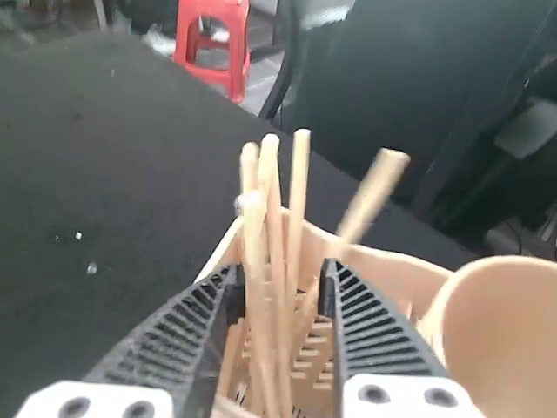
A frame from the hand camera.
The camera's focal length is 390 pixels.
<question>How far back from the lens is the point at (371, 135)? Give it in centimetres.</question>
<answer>Approximately 60.1 centimeters.</answer>
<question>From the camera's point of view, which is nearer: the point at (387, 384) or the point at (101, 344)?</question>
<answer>The point at (387, 384).</answer>
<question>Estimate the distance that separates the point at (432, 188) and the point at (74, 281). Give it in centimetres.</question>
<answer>Approximately 49.1 centimeters.</answer>
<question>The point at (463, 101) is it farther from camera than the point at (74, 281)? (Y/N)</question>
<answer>Y.</answer>
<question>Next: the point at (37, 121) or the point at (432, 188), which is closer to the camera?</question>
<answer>The point at (37, 121).</answer>
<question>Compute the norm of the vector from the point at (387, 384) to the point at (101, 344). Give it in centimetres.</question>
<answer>Approximately 23.2 centimeters.</answer>
